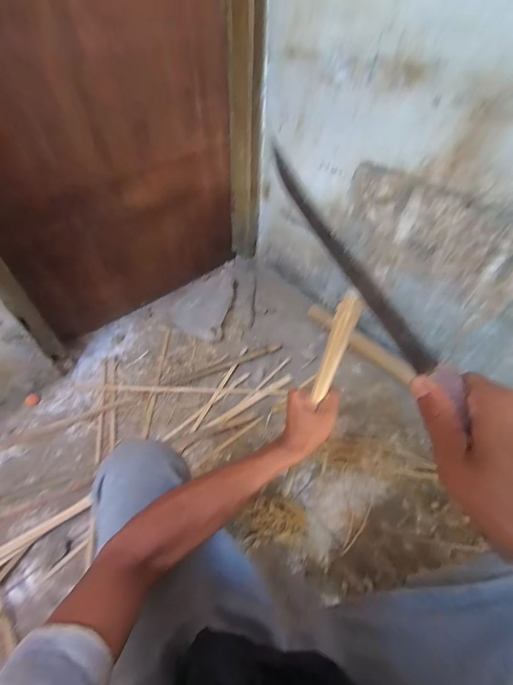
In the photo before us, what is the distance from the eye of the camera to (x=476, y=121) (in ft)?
2.148

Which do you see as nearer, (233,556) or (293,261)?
(233,556)

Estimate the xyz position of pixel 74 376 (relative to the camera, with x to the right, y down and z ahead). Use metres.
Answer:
(-0.616, 0.114, 1.070)

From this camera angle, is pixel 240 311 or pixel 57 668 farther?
pixel 240 311

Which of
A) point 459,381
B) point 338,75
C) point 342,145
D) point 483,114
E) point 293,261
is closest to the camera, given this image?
point 459,381

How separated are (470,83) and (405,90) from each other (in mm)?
134

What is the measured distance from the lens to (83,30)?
71.1cm

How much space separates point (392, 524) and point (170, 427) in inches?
26.02

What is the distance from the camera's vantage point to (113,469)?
1.398 feet

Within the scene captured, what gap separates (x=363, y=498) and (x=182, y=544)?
25.10 inches

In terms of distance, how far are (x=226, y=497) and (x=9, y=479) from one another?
811 millimetres

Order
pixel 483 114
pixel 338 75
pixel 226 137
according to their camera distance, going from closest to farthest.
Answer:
pixel 483 114, pixel 338 75, pixel 226 137

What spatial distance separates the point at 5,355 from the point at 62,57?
74.0 centimetres

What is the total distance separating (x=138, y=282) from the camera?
1209 millimetres

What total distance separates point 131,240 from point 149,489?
0.910 m

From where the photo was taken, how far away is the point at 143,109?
889 millimetres

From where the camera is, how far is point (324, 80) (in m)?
0.833

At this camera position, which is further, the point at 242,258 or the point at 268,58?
the point at 242,258

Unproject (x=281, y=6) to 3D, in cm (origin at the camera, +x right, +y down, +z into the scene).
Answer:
(6.4, -86.4, 81.5)

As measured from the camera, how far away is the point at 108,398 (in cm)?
101.1

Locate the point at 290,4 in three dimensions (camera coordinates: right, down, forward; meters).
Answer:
(0.086, -0.847, 0.792)

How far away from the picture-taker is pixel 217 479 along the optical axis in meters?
0.408

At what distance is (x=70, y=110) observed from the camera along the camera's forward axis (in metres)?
0.764
